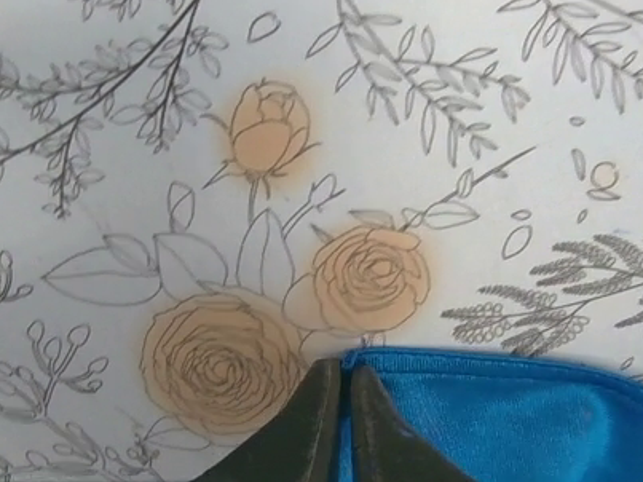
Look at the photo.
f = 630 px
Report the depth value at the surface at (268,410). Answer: I'd say 0.152 metres.
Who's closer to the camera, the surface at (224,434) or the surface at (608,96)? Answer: The surface at (608,96) is closer.
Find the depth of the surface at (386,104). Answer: Somewhere near 0.132 metres.
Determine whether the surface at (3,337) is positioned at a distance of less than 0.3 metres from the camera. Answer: Yes.
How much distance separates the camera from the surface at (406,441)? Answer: 0.092 metres, roughly.
